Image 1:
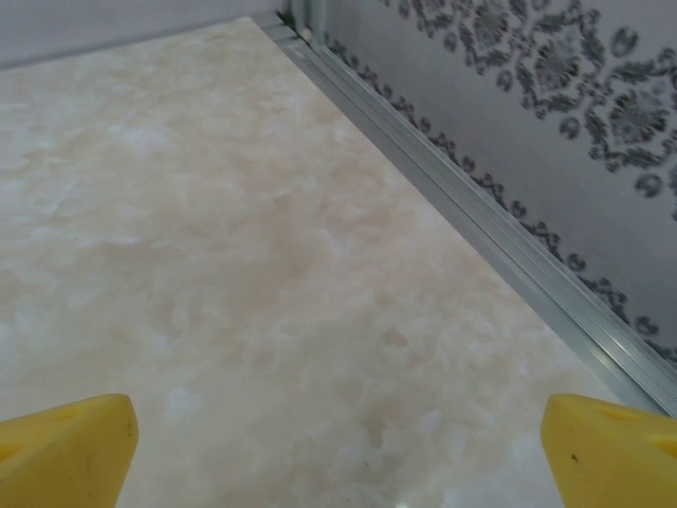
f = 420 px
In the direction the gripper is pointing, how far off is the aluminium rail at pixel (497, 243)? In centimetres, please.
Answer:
Around 17.6 cm forward.
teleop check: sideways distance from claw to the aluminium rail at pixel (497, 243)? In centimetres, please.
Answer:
10.2 cm right, approximately.
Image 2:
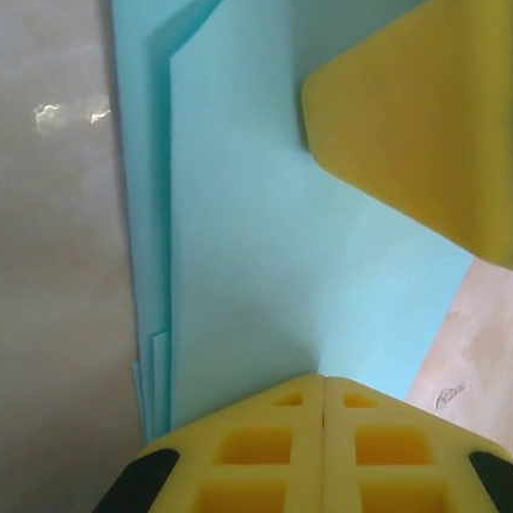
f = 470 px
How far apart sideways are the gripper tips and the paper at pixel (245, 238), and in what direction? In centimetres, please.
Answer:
Around 1.3 cm left.
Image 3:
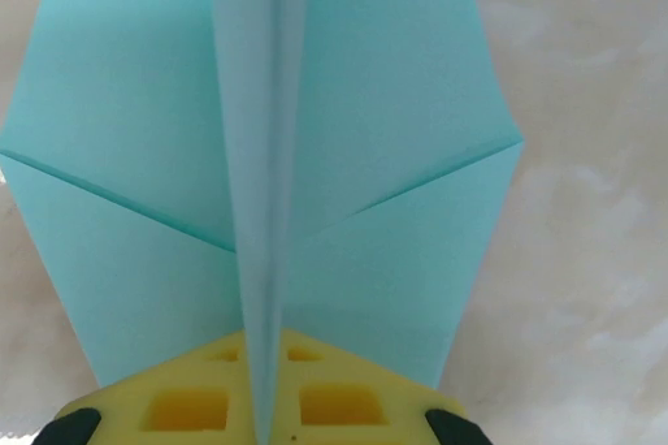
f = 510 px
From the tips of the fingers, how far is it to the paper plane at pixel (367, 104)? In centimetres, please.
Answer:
About 5.0 cm.
